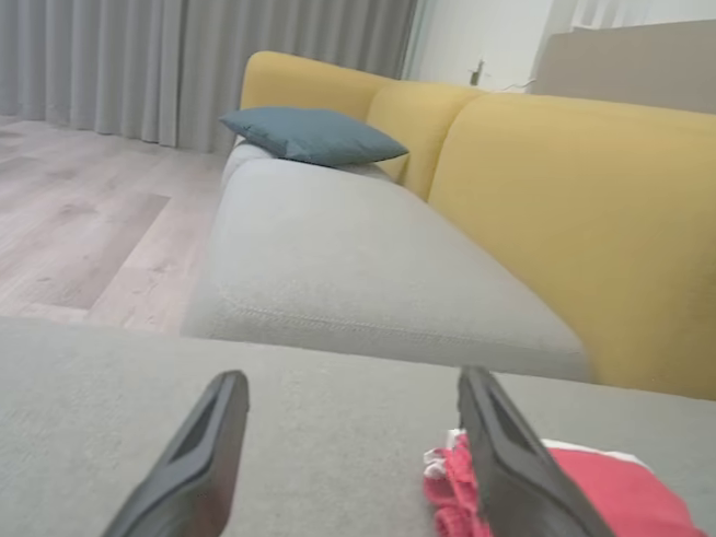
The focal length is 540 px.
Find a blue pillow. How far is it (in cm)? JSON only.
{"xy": [310, 137], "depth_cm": 166.5}
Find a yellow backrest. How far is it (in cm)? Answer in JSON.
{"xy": [634, 228], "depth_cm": 77.3}
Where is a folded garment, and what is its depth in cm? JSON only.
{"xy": [634, 514], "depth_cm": 26.2}
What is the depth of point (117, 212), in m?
1.988
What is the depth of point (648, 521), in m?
0.255
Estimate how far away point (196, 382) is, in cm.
39.8
